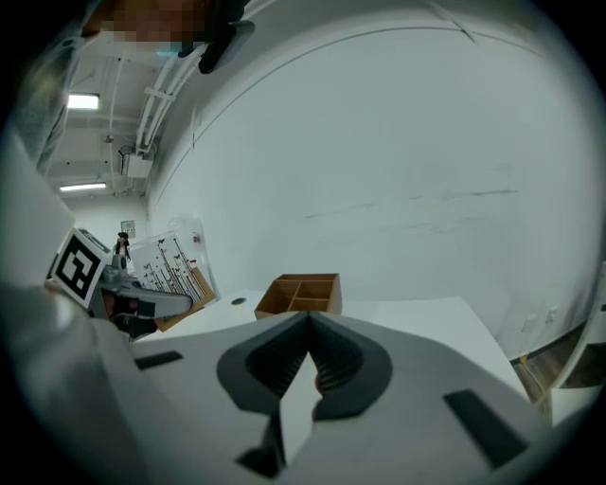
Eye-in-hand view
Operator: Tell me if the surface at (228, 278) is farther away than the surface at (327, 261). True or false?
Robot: True
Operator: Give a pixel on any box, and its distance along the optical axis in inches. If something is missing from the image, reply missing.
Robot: (298, 293), 14.8 in
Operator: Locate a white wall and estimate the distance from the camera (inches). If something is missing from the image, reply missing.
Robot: (398, 152), 18.2 in
